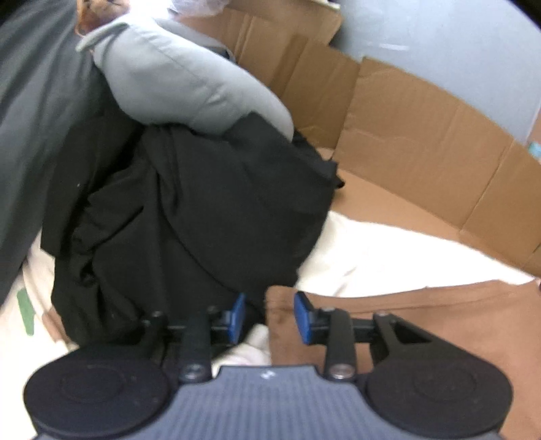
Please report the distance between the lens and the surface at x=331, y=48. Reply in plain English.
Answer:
The distance from the camera to the surface at x=331, y=48 is 30.0 cm.
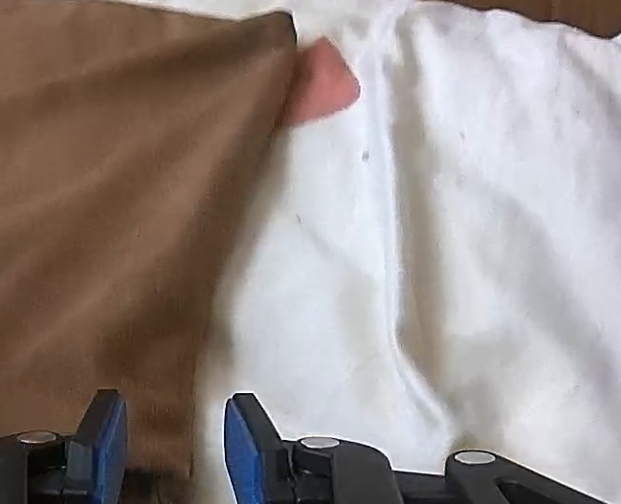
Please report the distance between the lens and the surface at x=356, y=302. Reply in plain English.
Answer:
The distance from the camera to the surface at x=356, y=302 is 22.1 cm.
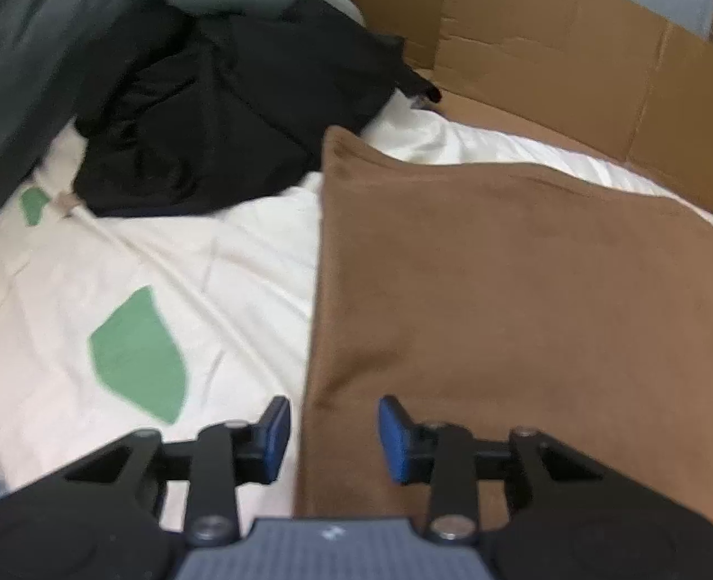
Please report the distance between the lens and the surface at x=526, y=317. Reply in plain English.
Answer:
The distance from the camera to the surface at x=526, y=317 is 22.1 cm.
